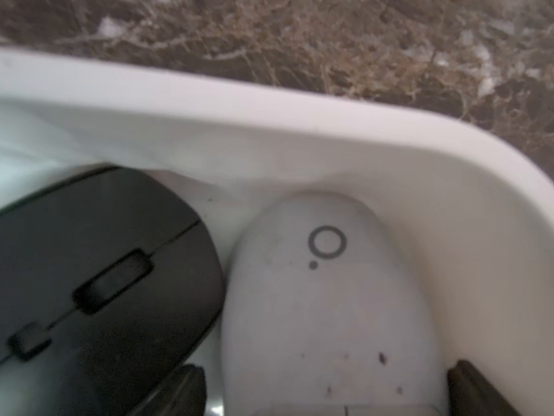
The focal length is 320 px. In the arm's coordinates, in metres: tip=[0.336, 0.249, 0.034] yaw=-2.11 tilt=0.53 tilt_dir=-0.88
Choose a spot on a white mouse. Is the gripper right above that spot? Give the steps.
White mouse: pixel (327, 308)
Where the gripper would land: (322, 383)
Error right in the image ≈ -0.002 m
Error up in the image ≈ 0.025 m
Image right, in the arm's axes = (cos(yaw), sin(yaw)) = (cos(-2.11), sin(-2.11)) = (-0.513, -0.858)
Image up, in the arm's axes = (-sin(yaw), cos(yaw)) = (0.858, -0.513)
Move = error right · image right + error up · image up = -0.002 · (-0.513, -0.858) + 0.025 · (0.858, -0.513) = (0.022, -0.011) m
Target = tip + move = (0.336, 0.249) + (0.022, -0.011) = (0.358, 0.238) m
Distance to move = √(0.022² + (-0.011)²) = 0.025 m
Lined up (within 0.02 m)? 0.025 ≥ 0.02, so no
